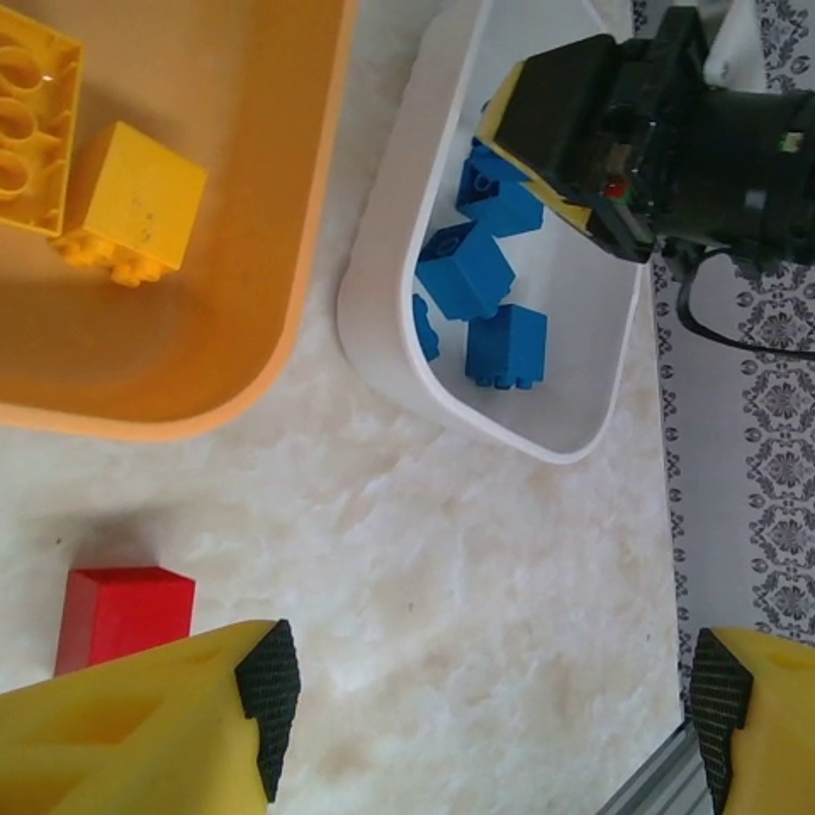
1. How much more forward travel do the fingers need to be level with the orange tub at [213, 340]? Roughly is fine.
About 16 centimeters.
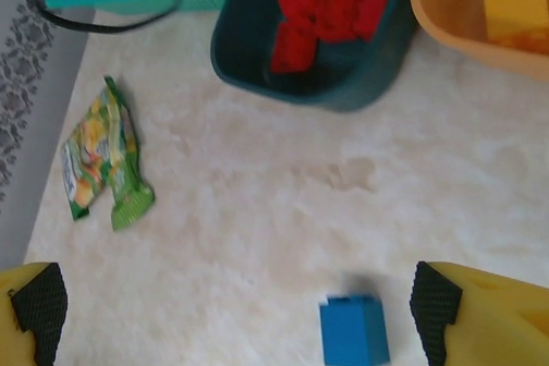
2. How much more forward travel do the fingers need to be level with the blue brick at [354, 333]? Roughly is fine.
About 11 centimeters.
